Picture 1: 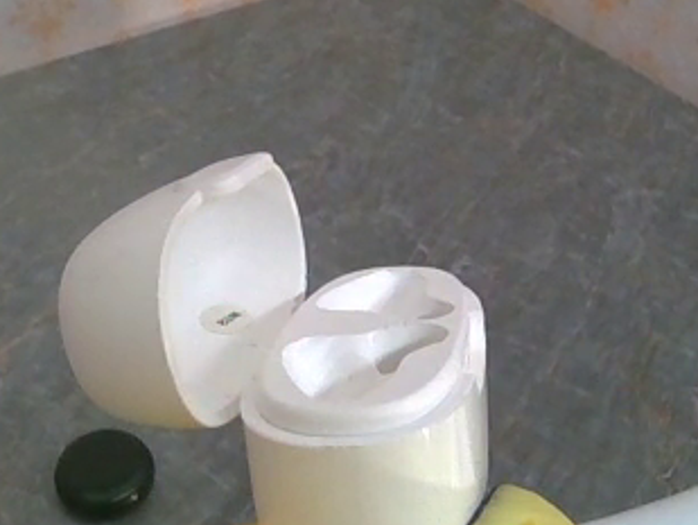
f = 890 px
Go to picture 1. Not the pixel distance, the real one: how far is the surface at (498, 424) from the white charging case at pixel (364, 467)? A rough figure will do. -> Roughly 469 millimeters.
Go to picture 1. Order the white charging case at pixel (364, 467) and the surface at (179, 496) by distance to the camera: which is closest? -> The white charging case at pixel (364, 467).
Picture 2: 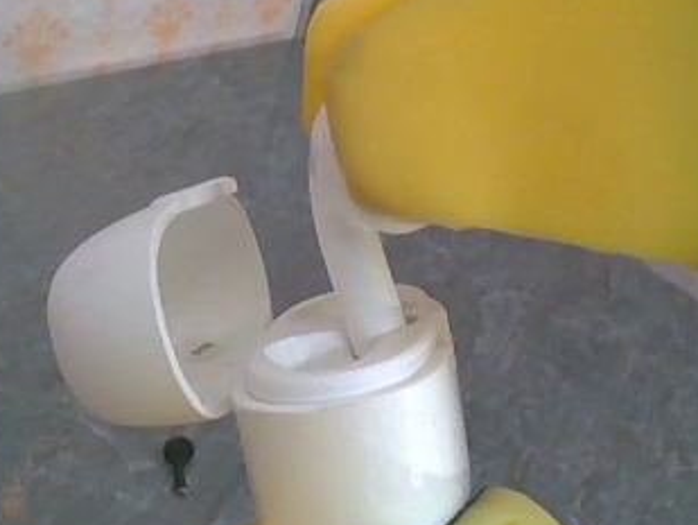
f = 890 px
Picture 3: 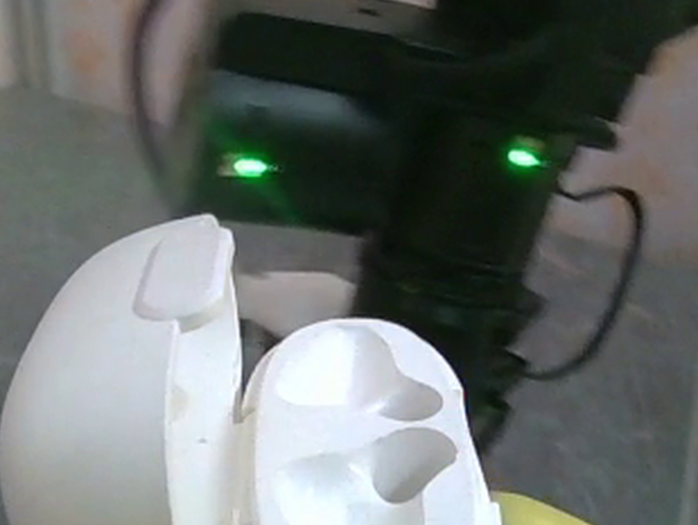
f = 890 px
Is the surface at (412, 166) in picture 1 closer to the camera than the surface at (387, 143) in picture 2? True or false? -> False.
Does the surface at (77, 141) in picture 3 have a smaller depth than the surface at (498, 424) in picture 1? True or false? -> False.
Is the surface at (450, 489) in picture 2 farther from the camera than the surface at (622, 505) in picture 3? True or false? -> False.
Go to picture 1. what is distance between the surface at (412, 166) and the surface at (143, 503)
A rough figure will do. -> Roughly 346 millimeters.
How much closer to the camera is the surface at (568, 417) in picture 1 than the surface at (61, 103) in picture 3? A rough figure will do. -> 343 millimeters.
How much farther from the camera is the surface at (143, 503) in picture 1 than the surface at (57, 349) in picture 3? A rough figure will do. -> 394 millimeters.
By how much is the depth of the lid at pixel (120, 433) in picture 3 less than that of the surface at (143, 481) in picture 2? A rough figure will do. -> 410 millimeters.
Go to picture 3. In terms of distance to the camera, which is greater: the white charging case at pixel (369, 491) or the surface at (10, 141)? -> The surface at (10, 141).
